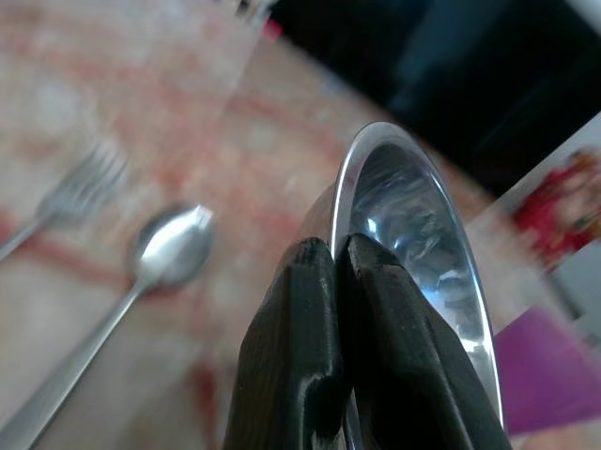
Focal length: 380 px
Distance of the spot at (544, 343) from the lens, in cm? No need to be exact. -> Approximately 23 centimetres
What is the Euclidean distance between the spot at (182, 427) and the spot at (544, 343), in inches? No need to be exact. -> Approximately 8 inches
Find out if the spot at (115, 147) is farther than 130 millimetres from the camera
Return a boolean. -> True
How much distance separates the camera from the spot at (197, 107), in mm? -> Approximately 358 millimetres
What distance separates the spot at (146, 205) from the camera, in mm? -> Approximately 228 millimetres
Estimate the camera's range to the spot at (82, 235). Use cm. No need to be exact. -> Approximately 19 centimetres
